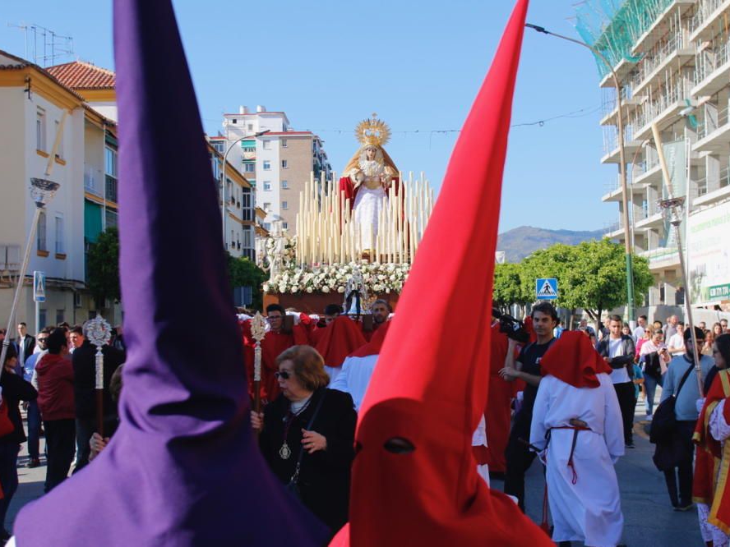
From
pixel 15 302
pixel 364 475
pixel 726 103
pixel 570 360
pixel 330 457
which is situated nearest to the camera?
pixel 364 475

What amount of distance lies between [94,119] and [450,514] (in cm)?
3714

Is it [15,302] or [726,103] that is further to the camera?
[726,103]

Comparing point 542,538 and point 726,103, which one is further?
point 726,103

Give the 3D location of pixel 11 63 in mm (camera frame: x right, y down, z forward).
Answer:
(-11445, -6792, 30831)

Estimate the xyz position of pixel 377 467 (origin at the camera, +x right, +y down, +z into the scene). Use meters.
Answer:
(0.02, 0.37, 1.80)

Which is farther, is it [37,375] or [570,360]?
[37,375]

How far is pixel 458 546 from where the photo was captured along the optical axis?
5.96 ft

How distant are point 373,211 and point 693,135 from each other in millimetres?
35979

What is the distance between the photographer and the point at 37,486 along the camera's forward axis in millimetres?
10649

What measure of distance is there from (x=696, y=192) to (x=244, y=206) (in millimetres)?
36680

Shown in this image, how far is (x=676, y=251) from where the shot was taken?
169ft

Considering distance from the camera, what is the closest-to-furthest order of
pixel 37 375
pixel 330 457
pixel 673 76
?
1. pixel 330 457
2. pixel 37 375
3. pixel 673 76

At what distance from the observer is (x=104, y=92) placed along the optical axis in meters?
43.3

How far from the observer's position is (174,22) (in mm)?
1705

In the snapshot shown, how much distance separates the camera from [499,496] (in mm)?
2126

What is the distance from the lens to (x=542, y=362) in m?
7.39

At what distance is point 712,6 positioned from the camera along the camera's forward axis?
5005 cm

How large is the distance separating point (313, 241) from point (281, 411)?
16310 millimetres

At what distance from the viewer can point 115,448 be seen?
1.75 m

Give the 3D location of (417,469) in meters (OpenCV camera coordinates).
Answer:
(0.10, 0.36, 1.76)

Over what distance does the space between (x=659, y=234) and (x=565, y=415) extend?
193 feet

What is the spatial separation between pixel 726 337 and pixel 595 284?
3517cm
